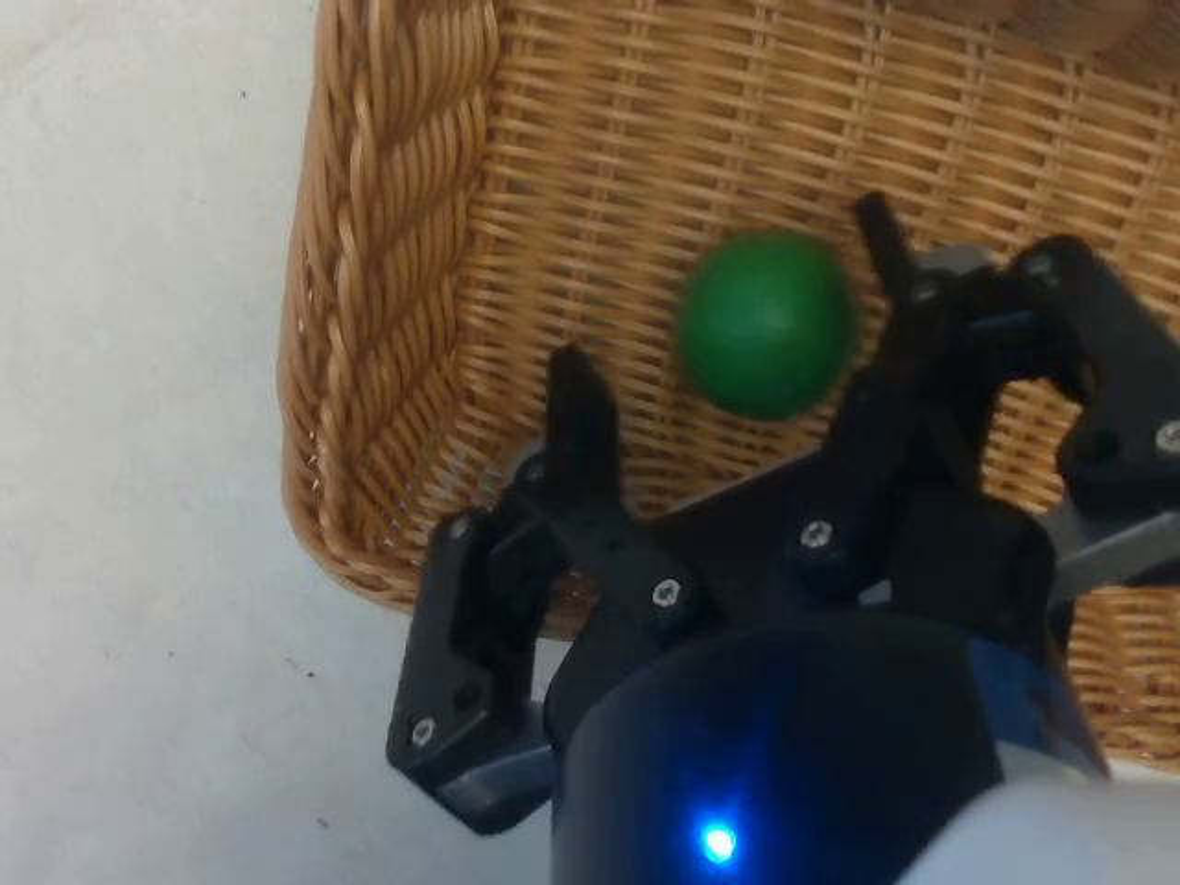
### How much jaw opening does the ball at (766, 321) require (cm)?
4.3 cm

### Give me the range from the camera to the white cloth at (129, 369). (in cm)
31.3 cm

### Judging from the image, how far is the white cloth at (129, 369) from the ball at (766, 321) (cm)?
17.7 cm

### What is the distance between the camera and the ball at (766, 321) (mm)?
257 mm

